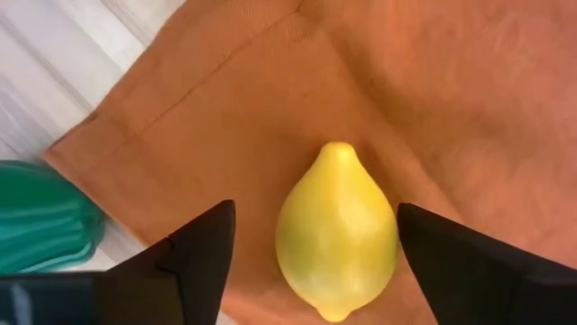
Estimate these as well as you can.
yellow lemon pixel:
(335, 229)
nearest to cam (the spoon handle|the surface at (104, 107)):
Not in frame
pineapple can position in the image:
Can't see any pineapple can
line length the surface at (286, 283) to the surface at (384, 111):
8.6 centimetres
